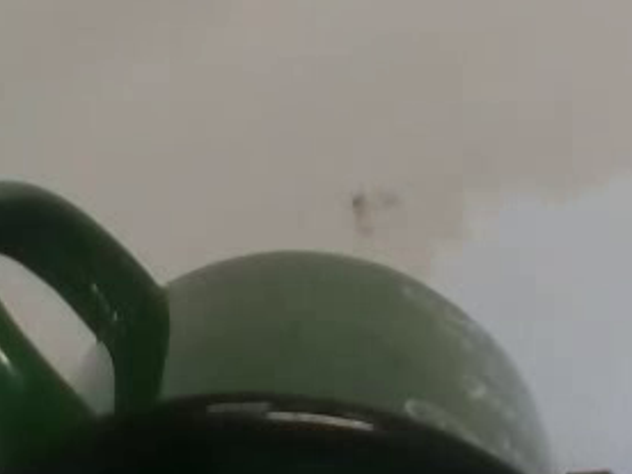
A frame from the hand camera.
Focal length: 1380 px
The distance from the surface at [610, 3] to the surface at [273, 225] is 8.4 cm.
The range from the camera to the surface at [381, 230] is 29.6 cm.
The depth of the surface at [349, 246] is 29.8 cm.
